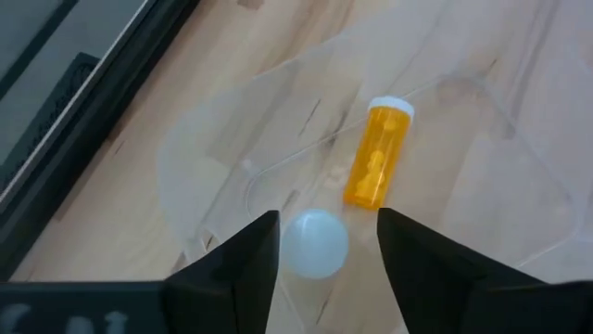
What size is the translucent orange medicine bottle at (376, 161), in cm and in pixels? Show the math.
True size ≈ 6.3 cm
Endpoints: (363, 206), (395, 98)
Size in the image = √((395 - 363)² + (206 - 98)²) = 113 px
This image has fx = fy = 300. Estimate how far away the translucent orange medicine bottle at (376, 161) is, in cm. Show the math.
Distance from the camera = focal length × true size / size in the image = 300 × 6.3 / 113 = 16.7 cm
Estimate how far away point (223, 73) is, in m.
0.219
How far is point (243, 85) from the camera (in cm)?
21.5
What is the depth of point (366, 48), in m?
0.212
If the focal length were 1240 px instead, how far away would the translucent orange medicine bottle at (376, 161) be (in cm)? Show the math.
Distance from the camera = focal length × true size / size in the image = 1240 × 6.3 / 113 = 69.1 cm
